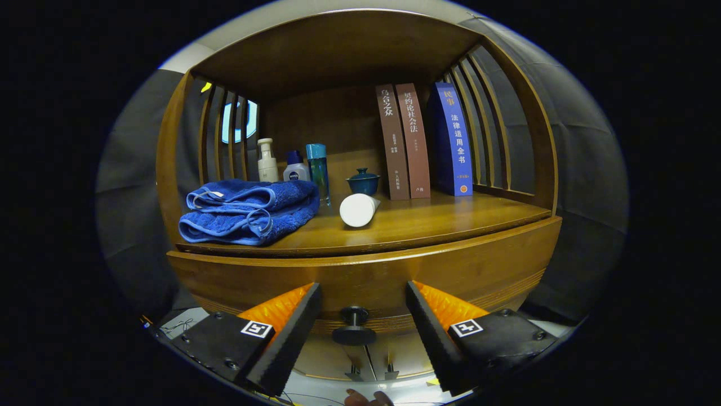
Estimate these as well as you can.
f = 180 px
Distance (the white tube @ 358,209, the tall blue-green bottle @ 318,169): 20 cm.
Distance (the white pump bottle @ 267,160, the blue cap @ 294,157): 6 cm.
the white tube @ 358,209 depth estimate: 20 cm.
the small dark lidded cup @ 363,181 distance from lens: 37 cm.
true distance the spot at 295,256 to the small dark lidded cup @ 363,181: 25 cm.
depth at the tall blue-green bottle @ 318,169: 36 cm.
viewer distance to the spot at 434,160: 40 cm.
the white pump bottle @ 267,160 z-depth: 35 cm.
